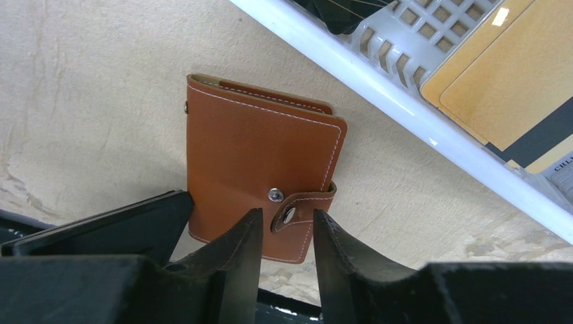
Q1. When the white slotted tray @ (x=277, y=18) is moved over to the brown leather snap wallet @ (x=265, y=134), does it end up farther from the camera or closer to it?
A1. farther

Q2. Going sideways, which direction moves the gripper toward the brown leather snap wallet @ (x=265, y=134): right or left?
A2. left

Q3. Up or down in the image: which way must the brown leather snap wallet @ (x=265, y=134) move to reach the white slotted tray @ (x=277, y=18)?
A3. up

